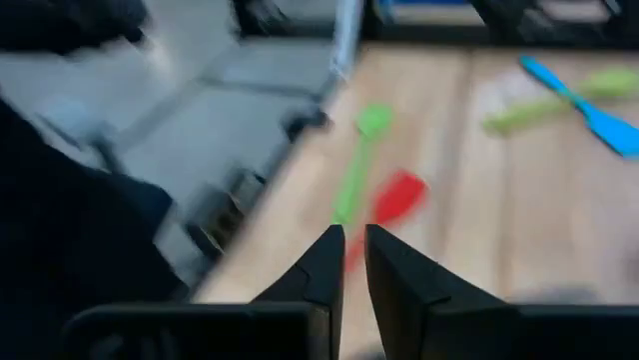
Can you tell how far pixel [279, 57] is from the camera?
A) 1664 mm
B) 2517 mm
B) 2517 mm
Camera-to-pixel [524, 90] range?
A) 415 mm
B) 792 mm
A) 415 mm
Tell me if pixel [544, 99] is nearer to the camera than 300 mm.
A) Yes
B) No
B) No
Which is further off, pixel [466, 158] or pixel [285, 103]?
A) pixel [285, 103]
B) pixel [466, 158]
A) pixel [285, 103]
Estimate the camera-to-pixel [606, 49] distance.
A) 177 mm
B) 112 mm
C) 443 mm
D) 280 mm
C) 443 mm
